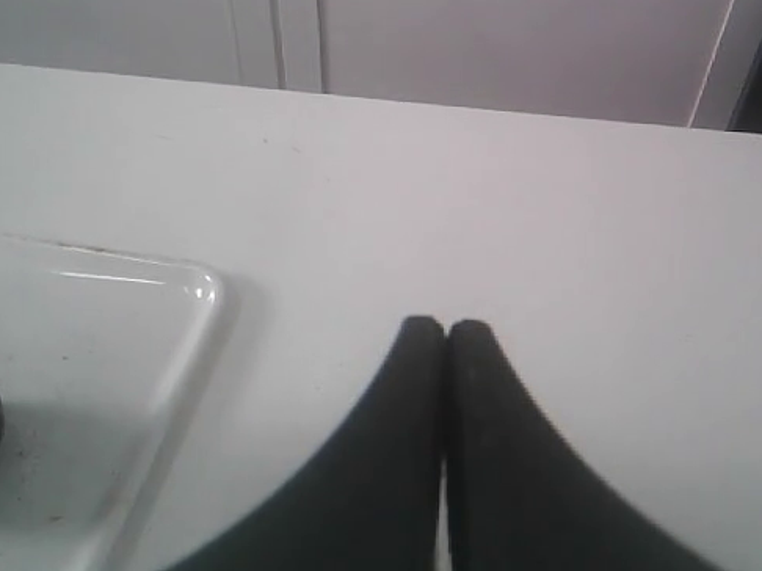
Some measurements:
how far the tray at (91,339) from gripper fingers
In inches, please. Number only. 15.2
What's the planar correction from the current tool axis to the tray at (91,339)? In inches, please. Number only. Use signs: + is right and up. (-7.8, -6.7)
